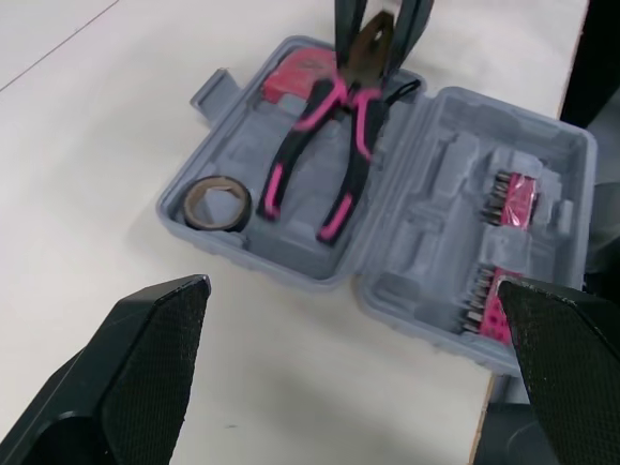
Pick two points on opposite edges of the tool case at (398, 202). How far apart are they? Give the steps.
Physical span: about 25.6 cm
Opposite edges: (207, 137), (583, 265)
Span in pixels = sqrt((583 - 207)^2 + (265 - 137)^2) = 397 px
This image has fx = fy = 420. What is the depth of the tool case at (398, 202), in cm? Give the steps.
Depth = focal length * physical span / span in pixels = 420 * 25.6 / 397 = 27.1 cm
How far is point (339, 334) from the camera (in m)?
0.236
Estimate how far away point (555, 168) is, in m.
0.309
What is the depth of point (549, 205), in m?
0.279
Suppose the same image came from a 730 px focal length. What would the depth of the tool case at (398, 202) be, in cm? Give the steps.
Depth = focal length * physical span / span in pixels = 730 * 25.6 / 397 = 47.1 cm
